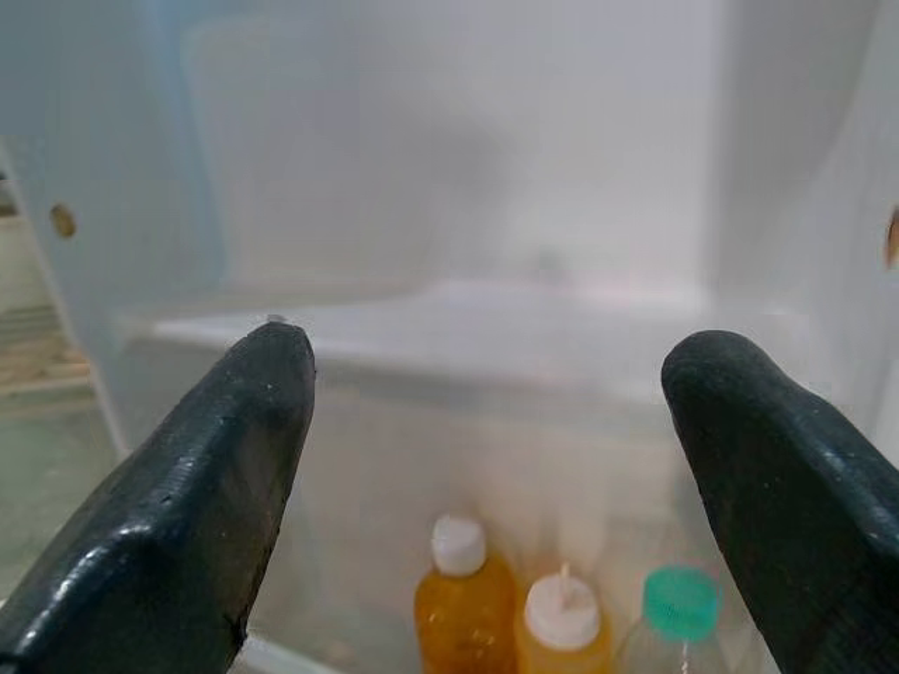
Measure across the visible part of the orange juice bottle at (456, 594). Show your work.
Physical size ≈ 5.6 cm
Endpoints: (416, 594), (514, 594)
Apparent size = 514 - 416 = 98 px
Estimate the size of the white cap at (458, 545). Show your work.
Physical size ≈ 3.1 cm
Endpoints: (458, 517), (458, 576)
Apparent size = 576 - 517 = 59 px
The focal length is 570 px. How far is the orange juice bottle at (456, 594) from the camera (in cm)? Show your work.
Depth = focal length × physical size / apparent size = 570 × 5.6 / 98 = 32.6 cm
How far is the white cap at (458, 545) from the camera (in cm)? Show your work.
Depth = focal length × physical size / apparent size = 570 × 3.1 / 59 = 29.9 cm
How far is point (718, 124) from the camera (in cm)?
20.2
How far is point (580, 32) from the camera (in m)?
0.21
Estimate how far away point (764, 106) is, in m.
0.19
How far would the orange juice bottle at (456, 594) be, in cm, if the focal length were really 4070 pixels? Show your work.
Depth = focal length × physical size / apparent size = 4070 × 5.6 / 98 = 232.6 cm
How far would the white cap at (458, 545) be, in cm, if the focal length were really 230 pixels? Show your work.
Depth = focal length × physical size / apparent size = 230 × 3.1 / 59 = 12.1 cm
